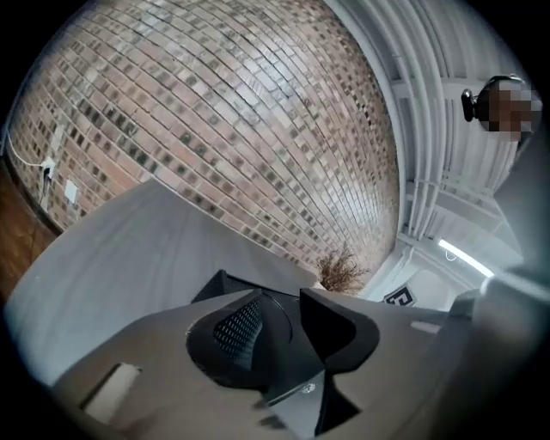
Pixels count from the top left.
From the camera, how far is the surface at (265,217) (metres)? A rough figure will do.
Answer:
0.71m
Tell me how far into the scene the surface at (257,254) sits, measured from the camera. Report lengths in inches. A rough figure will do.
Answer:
20in
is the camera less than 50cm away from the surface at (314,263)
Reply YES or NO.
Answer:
NO
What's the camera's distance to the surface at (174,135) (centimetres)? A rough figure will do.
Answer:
37cm
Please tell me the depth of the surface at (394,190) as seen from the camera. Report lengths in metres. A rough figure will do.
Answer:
1.33m
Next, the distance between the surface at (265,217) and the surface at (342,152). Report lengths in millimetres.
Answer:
654mm
